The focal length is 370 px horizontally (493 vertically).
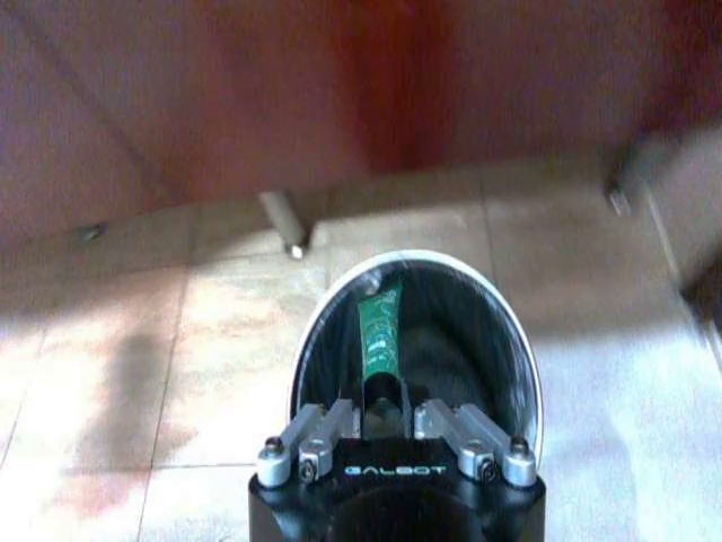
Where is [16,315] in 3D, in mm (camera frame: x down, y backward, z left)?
(64, -833, 799)

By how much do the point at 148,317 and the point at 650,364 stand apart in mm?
957

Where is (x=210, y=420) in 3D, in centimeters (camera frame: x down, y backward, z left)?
(20.1, -68.8, 29.1)

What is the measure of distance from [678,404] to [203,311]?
2.835ft

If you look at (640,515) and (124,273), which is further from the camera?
(124,273)

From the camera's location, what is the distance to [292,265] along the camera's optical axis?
2.541 feet

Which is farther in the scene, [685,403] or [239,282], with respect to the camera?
[239,282]

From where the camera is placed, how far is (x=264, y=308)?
29.50 inches

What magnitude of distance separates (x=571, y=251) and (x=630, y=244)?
4.01 inches

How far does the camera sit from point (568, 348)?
62.9 centimetres

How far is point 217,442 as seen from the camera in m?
0.67

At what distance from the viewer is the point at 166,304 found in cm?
78.8

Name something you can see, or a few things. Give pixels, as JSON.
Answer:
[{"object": "green packet", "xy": [380, 328]}, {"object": "trash bin", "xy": [414, 340]}]

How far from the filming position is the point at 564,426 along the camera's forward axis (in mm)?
589

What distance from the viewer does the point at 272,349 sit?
0.72 meters

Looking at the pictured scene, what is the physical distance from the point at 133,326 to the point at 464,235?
0.71m

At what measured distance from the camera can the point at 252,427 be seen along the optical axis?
0.67 metres
